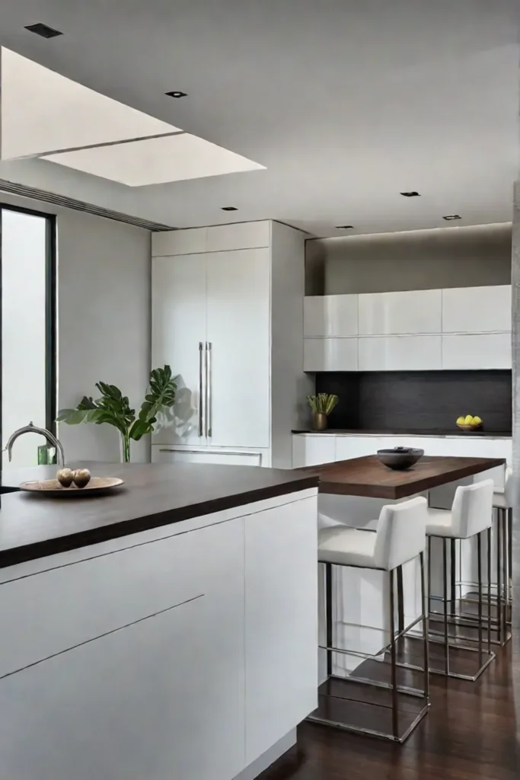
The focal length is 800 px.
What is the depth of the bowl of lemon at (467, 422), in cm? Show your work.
Endpoints: (455, 422), (482, 423)
Physical size ≈ 21.2 cm
Size in the image = √((482 − 455)² + (423 − 422)²) = 27 px
Distance = focal length × physical size / size in the image = 800 × 21.2 / 27 = 628.1 cm
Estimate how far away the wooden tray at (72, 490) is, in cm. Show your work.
Endpoints: (20, 490), (124, 483)
Physical size ≈ 32.4 cm
Size in the image = √((124 − 20)² + (490 − 483)²) = 104 px
Distance = focal length × physical size / size in the image = 800 × 32.4 / 104 = 249.2 cm
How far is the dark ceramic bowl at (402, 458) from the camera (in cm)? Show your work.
Endpoints: (376, 452), (421, 457)
Physical size ≈ 22.1 cm
Size in the image = √((421 − 376)² + (457 − 452)²) = 45 px
Distance = focal length × physical size / size in the image = 800 × 22.1 / 45 = 392.9 cm
